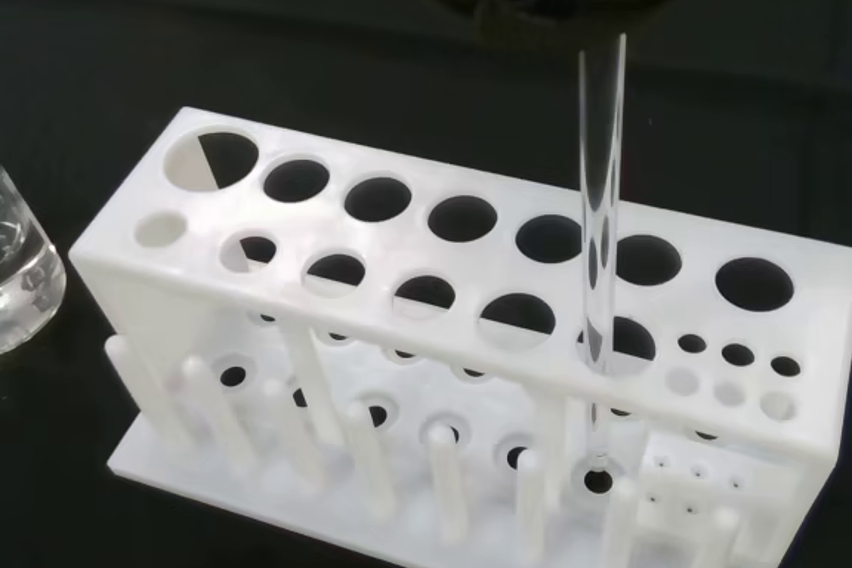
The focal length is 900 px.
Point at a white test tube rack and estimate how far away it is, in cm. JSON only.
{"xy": [821, 305], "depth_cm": 25.2}
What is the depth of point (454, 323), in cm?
25.4
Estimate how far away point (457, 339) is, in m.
0.251
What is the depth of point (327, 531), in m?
0.311
